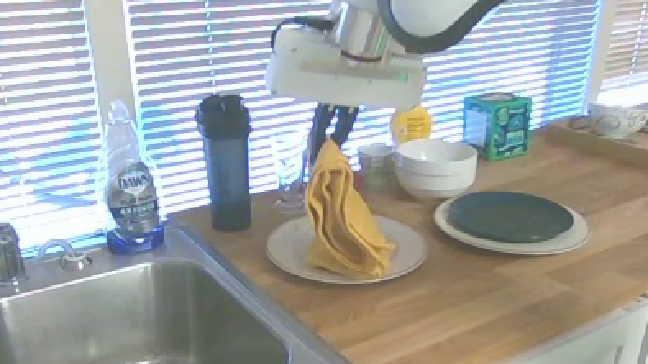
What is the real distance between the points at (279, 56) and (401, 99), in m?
0.169
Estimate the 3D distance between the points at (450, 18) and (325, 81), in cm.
21.1
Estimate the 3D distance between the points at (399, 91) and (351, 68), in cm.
8.2
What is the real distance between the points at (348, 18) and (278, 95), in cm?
12.0
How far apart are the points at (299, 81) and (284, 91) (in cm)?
2.1
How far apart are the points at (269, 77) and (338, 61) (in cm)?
8.3
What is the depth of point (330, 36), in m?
0.748
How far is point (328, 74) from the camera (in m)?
0.776
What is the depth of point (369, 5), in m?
0.708
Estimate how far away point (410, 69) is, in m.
0.782
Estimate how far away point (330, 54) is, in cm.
75.8
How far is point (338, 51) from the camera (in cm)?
74.6
